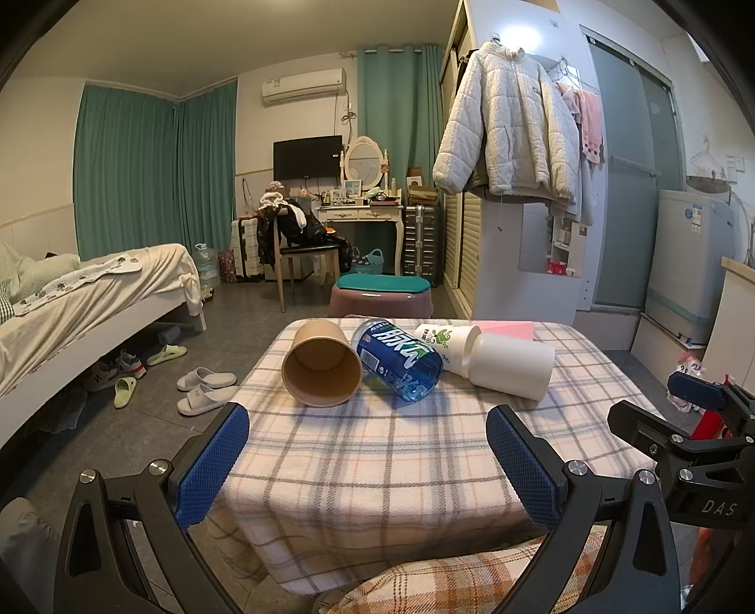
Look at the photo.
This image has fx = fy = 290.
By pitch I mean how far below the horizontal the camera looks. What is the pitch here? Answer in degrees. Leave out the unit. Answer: 20
